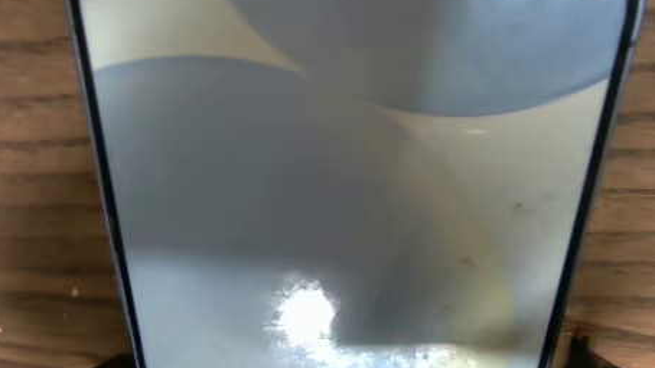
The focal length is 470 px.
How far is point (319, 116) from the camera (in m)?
0.069
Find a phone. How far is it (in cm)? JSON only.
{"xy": [351, 107], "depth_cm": 6.9}
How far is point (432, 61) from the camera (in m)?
0.066
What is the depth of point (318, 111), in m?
0.069
